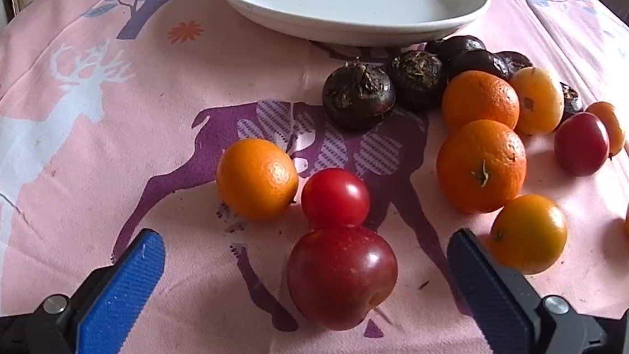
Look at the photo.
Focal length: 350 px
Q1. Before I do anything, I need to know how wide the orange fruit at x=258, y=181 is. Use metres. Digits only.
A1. 0.035

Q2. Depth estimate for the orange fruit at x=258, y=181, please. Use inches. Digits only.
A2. 5.4

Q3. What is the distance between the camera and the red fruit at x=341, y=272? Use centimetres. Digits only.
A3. 10.6

